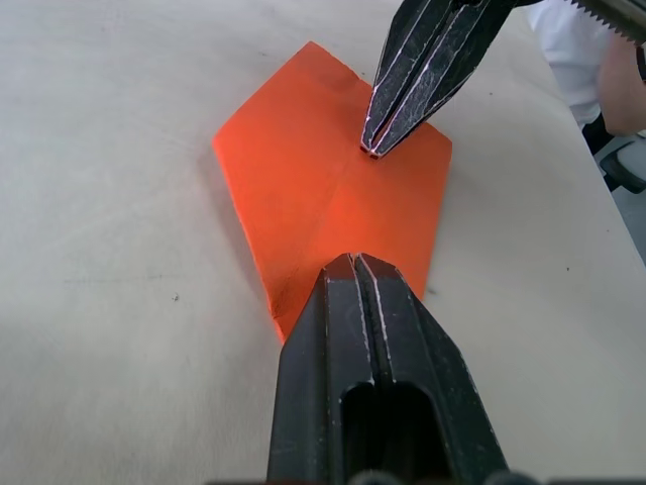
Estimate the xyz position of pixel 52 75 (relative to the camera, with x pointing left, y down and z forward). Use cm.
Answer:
(8.8, -5.4, 12.8)

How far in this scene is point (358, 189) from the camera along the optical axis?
0.123m

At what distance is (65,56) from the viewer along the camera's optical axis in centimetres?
13.5

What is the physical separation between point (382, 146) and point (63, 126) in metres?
0.096

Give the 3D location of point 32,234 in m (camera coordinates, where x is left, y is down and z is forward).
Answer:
(0.069, -0.002, 0.093)

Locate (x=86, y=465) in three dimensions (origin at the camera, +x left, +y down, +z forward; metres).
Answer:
(0.043, 0.041, 0.071)

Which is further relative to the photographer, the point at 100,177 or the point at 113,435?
the point at 100,177

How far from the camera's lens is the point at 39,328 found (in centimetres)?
8.2

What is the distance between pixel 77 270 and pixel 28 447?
0.123 ft

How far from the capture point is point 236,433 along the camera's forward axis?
0.082 meters

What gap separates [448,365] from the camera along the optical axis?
62mm

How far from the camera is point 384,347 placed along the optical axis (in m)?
0.061

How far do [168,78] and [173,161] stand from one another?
4.5 centimetres

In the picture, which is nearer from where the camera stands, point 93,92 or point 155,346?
point 155,346

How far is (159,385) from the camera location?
0.273 feet

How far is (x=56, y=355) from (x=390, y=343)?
0.223 ft

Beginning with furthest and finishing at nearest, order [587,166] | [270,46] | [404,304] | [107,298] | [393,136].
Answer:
1. [587,166]
2. [270,46]
3. [393,136]
4. [107,298]
5. [404,304]

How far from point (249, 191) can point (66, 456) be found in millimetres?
71

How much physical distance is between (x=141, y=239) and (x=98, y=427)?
1.77 inches

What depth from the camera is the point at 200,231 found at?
10.8 centimetres

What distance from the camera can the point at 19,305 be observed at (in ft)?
0.273

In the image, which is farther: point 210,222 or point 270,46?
point 270,46

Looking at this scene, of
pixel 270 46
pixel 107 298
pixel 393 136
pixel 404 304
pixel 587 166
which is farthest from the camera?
pixel 587 166
